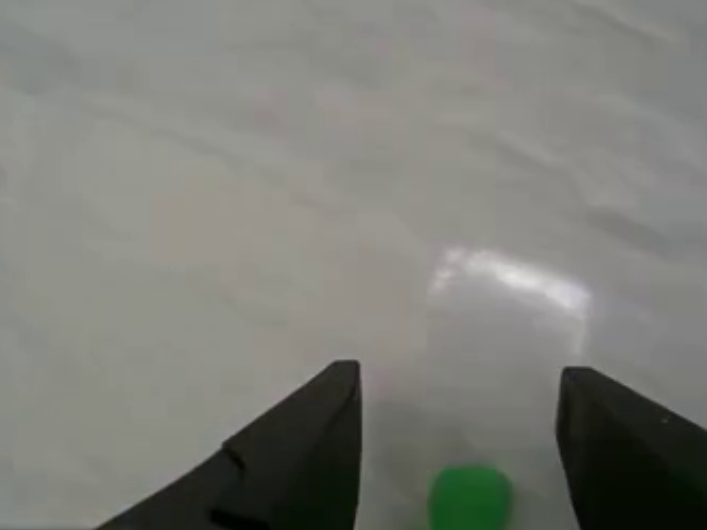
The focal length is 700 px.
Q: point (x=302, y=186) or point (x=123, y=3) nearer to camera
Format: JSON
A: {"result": "point (x=302, y=186)"}
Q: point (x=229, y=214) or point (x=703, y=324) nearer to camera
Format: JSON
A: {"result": "point (x=703, y=324)"}
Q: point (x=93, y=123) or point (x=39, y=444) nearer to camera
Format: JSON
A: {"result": "point (x=39, y=444)"}
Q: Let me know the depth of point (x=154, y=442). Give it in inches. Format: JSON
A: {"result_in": 5.0}
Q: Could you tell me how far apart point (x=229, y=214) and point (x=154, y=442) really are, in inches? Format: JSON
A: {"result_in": 1.8}
